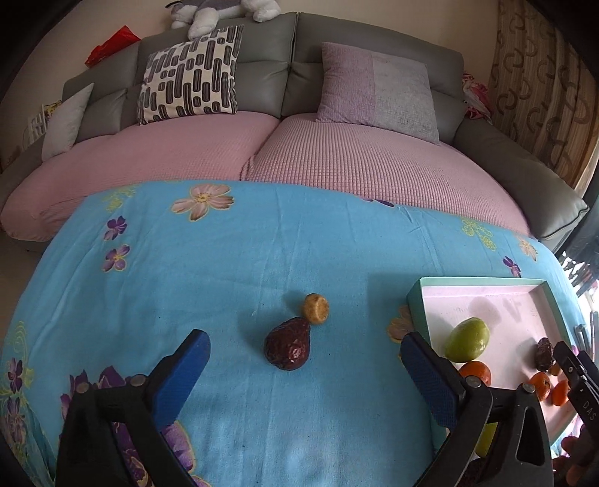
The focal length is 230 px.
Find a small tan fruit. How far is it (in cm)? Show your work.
Location: (315, 310)
Endpoints: (315, 293), (315, 324)
Apparent size = 324 - 293 = 31 px
Actual size: about 2.5 cm
Distance = focal length * actual size / apparent size = 230 * 2.5 / 31 = 18.5 cm
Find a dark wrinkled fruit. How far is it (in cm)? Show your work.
Location: (288, 342)
Endpoints: (264, 344), (309, 344)
Apparent size = 309 - 264 = 45 px
Actual size: about 3.2 cm
Distance = focal length * actual size / apparent size = 230 * 3.2 / 45 = 16.4 cm
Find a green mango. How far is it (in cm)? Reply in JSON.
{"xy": [467, 342], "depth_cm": 15.0}
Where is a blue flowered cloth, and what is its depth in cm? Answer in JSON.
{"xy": [146, 264], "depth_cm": 20.9}
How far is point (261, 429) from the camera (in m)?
0.131
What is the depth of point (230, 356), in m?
0.166
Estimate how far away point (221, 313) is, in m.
0.189
